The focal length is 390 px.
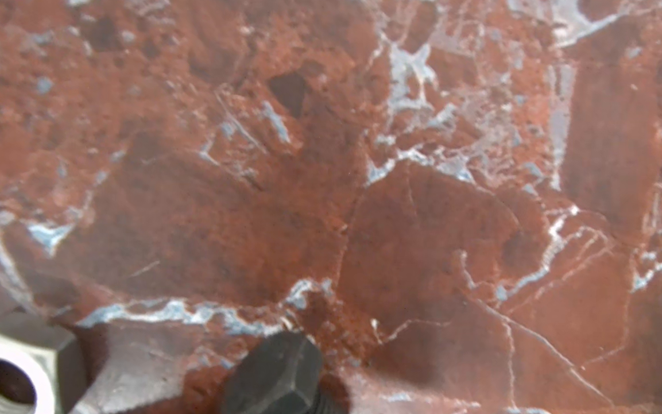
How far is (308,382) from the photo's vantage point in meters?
0.08

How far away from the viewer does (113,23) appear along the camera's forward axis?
8.9 centimetres

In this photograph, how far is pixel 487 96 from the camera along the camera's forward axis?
0.328 ft

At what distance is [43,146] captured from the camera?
0.291 ft

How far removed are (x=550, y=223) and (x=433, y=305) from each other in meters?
0.04

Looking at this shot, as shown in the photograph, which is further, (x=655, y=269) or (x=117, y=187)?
(x=655, y=269)

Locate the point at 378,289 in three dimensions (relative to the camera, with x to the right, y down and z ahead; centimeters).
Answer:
(1.3, 2.1, 10.0)

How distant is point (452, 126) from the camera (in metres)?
0.10

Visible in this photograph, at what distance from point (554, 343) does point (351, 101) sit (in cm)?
8.8

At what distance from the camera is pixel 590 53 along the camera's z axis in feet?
0.34

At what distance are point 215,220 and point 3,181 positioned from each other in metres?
0.04

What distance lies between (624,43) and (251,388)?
127 mm

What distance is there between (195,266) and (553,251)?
0.10 m

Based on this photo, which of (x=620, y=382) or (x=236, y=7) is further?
(x=620, y=382)

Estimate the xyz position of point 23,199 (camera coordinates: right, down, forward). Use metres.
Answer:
(-0.065, -0.001, 0.089)

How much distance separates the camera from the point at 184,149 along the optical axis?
9.2 cm

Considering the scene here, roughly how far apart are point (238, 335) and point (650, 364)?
0.13 m

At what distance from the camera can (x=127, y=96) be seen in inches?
3.54

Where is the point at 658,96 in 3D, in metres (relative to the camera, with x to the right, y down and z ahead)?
(0.094, -0.029, 0.106)

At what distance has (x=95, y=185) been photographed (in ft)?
0.30
